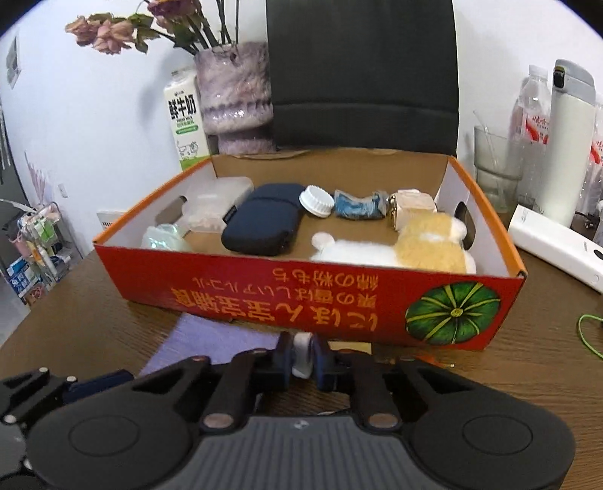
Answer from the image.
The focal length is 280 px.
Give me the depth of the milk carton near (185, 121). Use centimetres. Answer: Depth: 42.2 centimetres.
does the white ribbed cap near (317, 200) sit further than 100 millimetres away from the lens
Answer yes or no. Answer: Yes.
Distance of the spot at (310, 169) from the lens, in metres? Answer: Depth: 0.338 metres.
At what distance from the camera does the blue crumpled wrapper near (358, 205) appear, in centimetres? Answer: Depth: 30.5 centimetres.
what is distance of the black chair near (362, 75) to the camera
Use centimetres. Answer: Roughly 28.0 centimetres from the viewpoint.
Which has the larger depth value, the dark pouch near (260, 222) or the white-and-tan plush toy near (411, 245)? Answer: It's the dark pouch.
